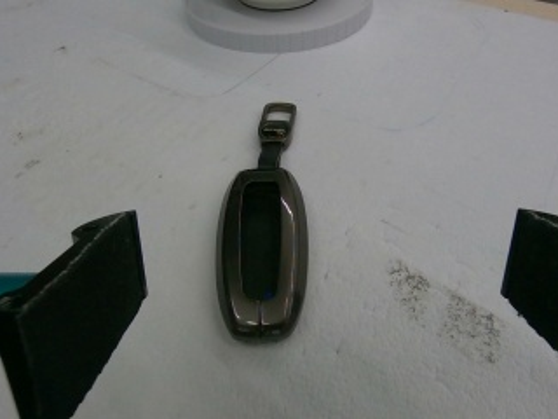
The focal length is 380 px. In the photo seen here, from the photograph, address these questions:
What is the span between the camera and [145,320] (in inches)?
6.39

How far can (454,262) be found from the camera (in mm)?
173

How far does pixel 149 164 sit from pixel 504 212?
19.5 centimetres

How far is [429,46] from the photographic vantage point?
0.29m

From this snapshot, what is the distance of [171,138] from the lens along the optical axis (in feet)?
0.78

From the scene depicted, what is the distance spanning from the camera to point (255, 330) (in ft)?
0.49

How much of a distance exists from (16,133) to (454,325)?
0.913ft

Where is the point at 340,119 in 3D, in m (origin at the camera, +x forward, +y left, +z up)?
(0.242, -0.040, 0.057)

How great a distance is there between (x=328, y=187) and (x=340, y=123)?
0.182 feet

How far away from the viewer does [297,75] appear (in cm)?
27.6

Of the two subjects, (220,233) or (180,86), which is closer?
(220,233)

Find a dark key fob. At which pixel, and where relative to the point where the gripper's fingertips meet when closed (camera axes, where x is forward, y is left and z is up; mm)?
[262, 254], offset (58, 17, -13)

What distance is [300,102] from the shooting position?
25.5cm

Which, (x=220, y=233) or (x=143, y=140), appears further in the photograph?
(x=143, y=140)

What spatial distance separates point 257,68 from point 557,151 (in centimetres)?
20.2

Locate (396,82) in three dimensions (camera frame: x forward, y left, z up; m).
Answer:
(0.265, -0.083, 0.089)

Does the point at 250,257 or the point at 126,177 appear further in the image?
the point at 126,177

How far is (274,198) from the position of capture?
0.18 m
